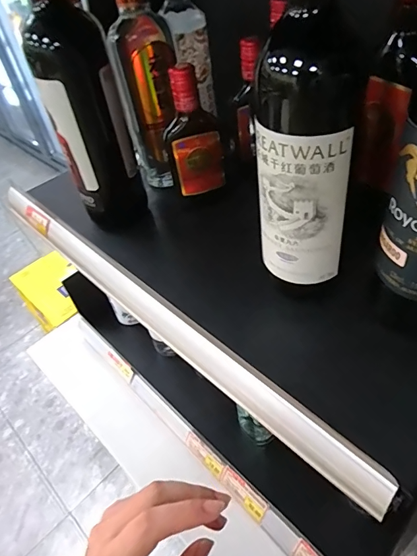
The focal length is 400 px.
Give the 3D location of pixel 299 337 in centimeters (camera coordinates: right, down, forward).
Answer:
(8.8, 5.6, 38.4)

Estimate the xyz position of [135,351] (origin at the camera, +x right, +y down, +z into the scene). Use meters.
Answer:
(-0.128, 0.129, 0.741)

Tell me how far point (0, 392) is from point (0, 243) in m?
1.059

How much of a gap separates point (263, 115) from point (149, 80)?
0.748 feet

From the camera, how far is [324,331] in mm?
365

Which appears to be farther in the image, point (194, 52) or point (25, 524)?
point (25, 524)

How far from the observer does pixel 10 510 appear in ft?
4.676

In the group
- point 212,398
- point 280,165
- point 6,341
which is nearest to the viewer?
point 280,165

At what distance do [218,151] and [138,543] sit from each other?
36.0 centimetres

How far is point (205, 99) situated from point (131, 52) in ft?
0.398

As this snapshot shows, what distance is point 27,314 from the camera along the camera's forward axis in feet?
6.361

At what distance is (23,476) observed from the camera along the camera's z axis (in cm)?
147.1

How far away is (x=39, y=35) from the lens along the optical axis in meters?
0.343

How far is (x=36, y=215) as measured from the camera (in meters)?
0.507

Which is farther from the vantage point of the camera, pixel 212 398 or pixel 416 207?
pixel 212 398

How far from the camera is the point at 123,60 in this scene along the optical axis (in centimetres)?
40.9

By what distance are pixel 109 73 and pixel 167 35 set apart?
0.342 ft

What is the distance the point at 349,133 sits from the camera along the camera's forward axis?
0.248 m

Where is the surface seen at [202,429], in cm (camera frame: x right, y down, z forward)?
(-0.7, 24.2, 66.9)

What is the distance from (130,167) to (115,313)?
35.6cm

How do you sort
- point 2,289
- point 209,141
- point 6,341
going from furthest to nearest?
point 2,289
point 6,341
point 209,141

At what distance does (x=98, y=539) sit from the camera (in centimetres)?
28.0

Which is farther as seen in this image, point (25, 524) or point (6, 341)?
point (6, 341)
